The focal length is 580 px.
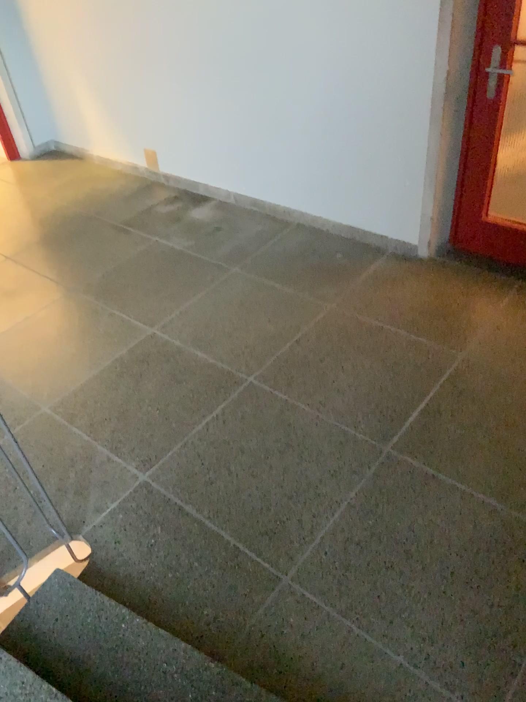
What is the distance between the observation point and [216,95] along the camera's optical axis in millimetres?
3682

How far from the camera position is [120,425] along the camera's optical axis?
8.52ft

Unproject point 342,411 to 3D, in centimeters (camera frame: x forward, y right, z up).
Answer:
(252, 35, -29)

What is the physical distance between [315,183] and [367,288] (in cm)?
81

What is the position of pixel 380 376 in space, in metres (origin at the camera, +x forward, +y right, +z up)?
(2.67, 0.54, -0.15)

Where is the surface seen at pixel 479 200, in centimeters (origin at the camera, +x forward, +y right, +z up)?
(310, 115, 76)

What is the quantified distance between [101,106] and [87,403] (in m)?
2.80

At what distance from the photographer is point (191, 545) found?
2.10 meters

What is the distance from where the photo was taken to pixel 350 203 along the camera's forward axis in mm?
3477

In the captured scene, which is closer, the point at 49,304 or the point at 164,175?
the point at 49,304

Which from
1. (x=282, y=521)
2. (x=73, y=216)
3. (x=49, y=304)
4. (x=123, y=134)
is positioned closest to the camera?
(x=282, y=521)

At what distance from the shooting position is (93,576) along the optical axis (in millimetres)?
2055

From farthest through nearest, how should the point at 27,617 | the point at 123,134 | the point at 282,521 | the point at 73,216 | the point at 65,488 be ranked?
the point at 123,134 > the point at 73,216 > the point at 65,488 > the point at 282,521 > the point at 27,617

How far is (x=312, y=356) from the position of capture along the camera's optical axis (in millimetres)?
2812

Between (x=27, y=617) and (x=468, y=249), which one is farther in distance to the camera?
(x=468, y=249)

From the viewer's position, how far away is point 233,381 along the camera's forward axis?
2742 mm

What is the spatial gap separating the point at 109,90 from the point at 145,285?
1832 millimetres

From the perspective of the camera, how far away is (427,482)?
2.20m

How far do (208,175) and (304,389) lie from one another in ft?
7.03

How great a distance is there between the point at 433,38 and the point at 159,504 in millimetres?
2354

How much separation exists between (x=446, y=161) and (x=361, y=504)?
6.05 ft

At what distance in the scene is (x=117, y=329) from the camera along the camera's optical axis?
3.15 meters

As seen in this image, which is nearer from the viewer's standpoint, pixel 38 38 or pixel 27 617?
pixel 27 617
